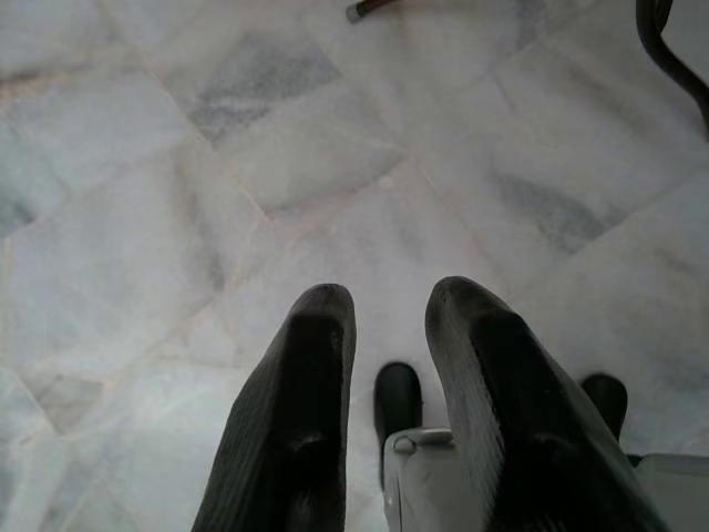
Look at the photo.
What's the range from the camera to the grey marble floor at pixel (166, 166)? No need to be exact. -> 74 centimetres.
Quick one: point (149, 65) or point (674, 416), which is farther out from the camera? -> Point (149, 65).
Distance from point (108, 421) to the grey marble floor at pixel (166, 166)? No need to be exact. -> 41 centimetres.
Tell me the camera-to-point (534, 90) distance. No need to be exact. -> 76 centimetres.
